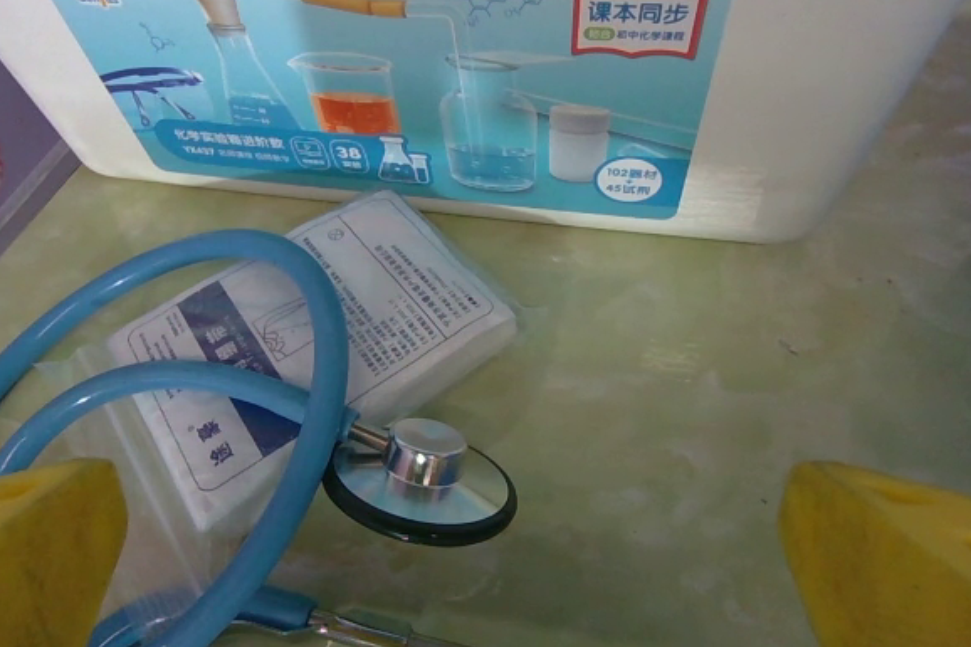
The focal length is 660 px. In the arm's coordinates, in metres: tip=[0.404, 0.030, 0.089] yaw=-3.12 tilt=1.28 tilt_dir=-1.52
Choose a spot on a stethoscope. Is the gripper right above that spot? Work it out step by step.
Stethoscope: at (410, 481)
Spot straight below the gripper: (474, 608)
Error right in the picture ≈ -0.014 m
Error up in the picture ≈ 0.019 m
Picture right, in the arm's axes = (cos(yaw), sin(yaw)) = (cos(-3.12), sin(-3.12)) = (-1.000, -0.022)
Picture up, in the arm's axes = (-sin(yaw), cos(yaw)) = (0.022, -1.000)
Move = error right × picture right + error up × picture up = -0.014 × (-1.000, -0.022) + 0.019 × (0.022, -1.000) = (0.014, -0.019) m
New position = tip + move = (0.404, 0.030) + (0.014, -0.019) = (0.418, 0.011) m
Length of the move = √(0.014² + (-0.019)²) = 0.024 m
Lined up (within 0.02 m)? 0.024 ≥ 0.02, so no
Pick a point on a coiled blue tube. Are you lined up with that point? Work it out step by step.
Coiled blue tube: at (204, 620)
Spot straight below the gripper: (474, 608)
Error right in the picture ≈ -0.053 m
Error up in the picture ≈ -0.009 m
Picture right, in the arm's axes = (cos(yaw), sin(yaw)) = (cos(-3.12), sin(-3.12)) = (-1.000, -0.022)
Picture up, in the arm's axes = (-sin(yaw), cos(yaw)) = (0.022, -1.000)
Move = error right × picture right + error up × picture up = -0.053 × (-1.000, -0.022) + (-0.009) × (0.022, -1.000) = (0.053, 0.010) m
New position = tip + move = (0.404, 0.030) + (0.053, 0.010) = (0.457, 0.040) m
Length of the move = √(0.053² + 0.010²) = 0.054 m
Lined up (within 0.02 m)? 0.054 ≥ 0.02, so no
